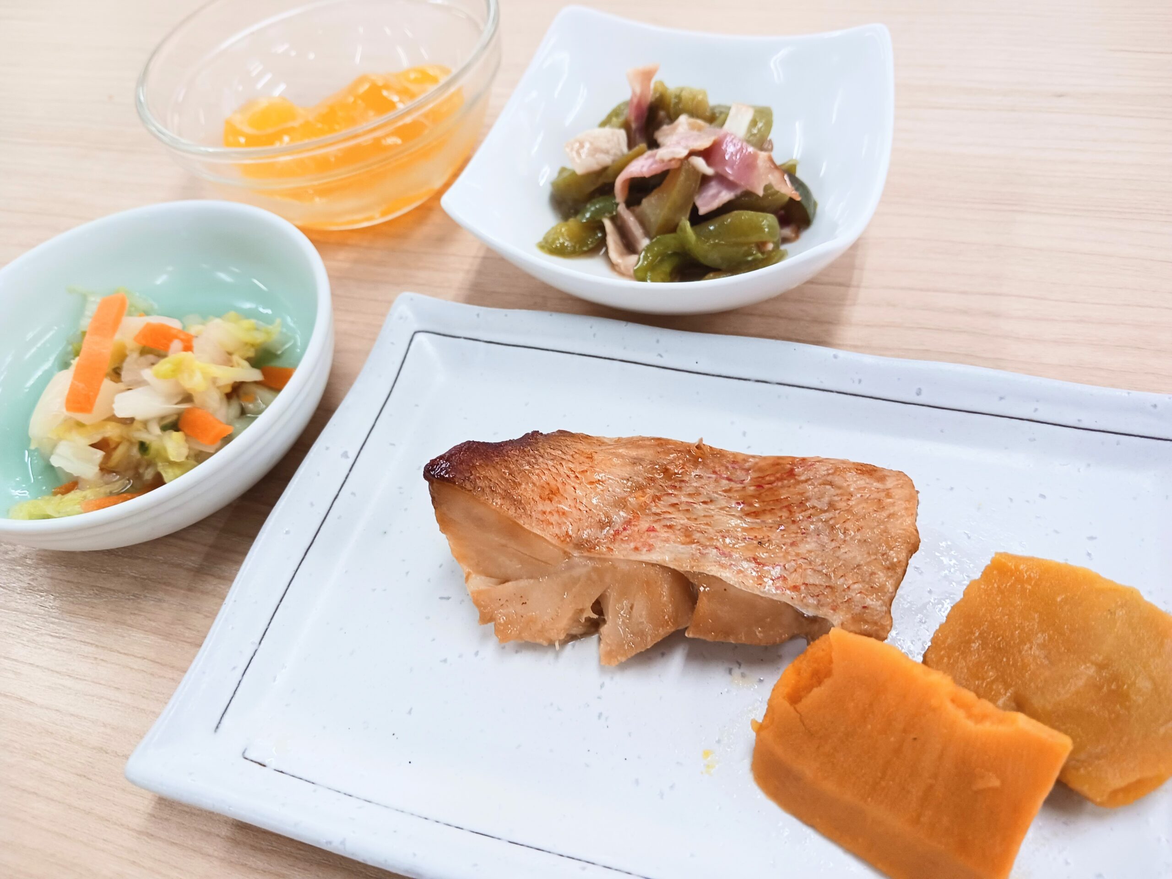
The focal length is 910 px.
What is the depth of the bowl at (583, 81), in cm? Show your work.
Edges: (442, 197), (881, 194)
Physical size ≈ 13.0 cm
Apparent size = √((881 − 442)² + (197 − 194)²) = 439 px
Depth = focal length × physical size / apparent size = 910 × 13.0 / 439 = 26.9 cm
